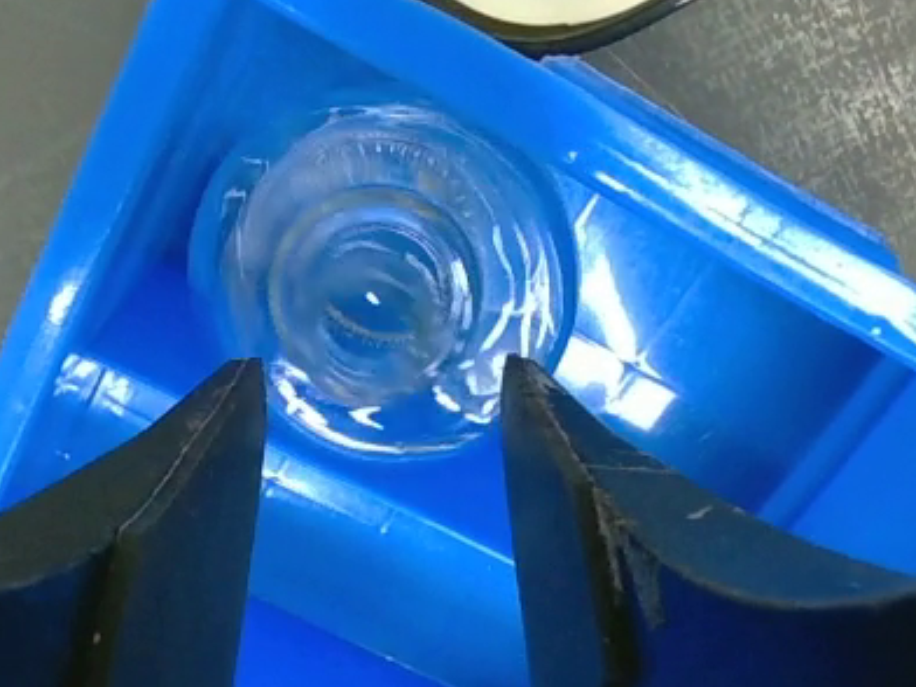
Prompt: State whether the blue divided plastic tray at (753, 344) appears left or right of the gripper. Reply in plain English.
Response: To line up with the blue divided plastic tray at (753, 344), the gripper must shift right.

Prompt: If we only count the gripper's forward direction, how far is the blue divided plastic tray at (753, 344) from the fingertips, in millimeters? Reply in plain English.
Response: Counting only the direction the gripper points, the blue divided plastic tray at (753, 344) is ahead of the jaw tips by 58 millimeters.

